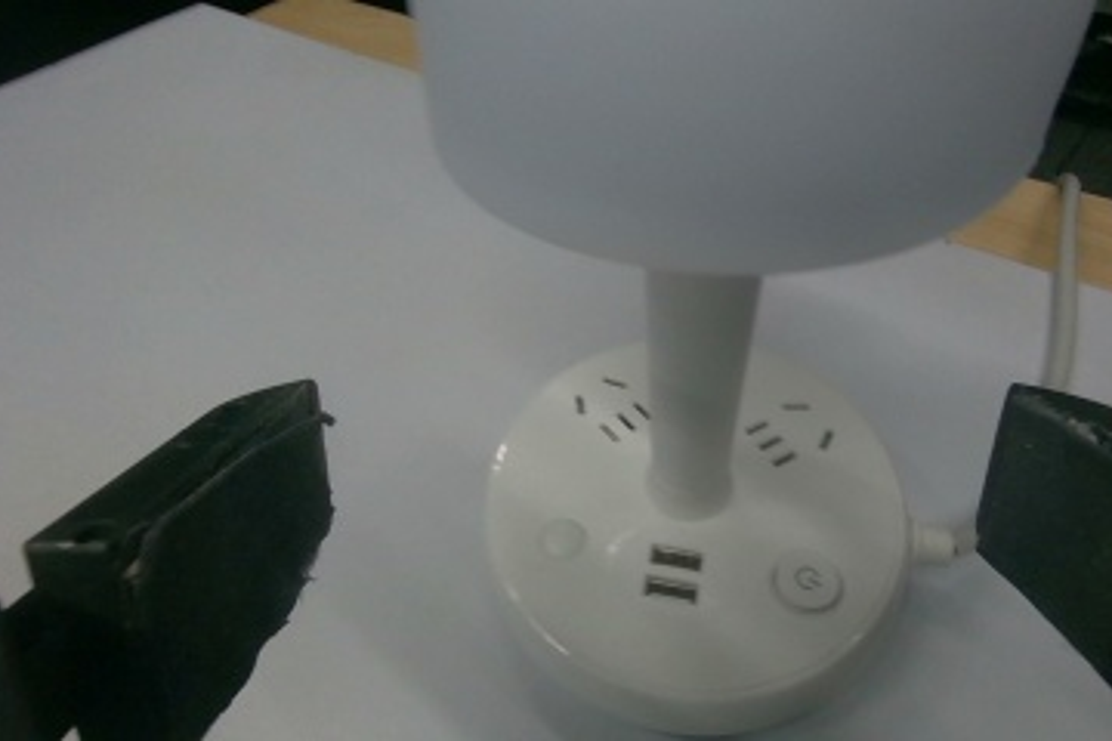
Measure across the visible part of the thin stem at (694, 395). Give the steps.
Actual size ~ 2.0 cm
Edges: (650, 395), (739, 395)
Size in pixels = 739 - 650 = 89 px
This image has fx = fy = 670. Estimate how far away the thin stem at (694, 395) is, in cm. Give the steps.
Depth = focal length * actual size / size in pixels = 670 * 2.0 / 89 = 15.1 cm
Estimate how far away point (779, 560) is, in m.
0.170
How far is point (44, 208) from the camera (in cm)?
36.3
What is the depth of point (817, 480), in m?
0.185
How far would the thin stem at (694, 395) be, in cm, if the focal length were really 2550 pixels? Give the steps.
Depth = focal length * actual size / size in pixels = 2550 * 2.0 / 89 = 57.3 cm
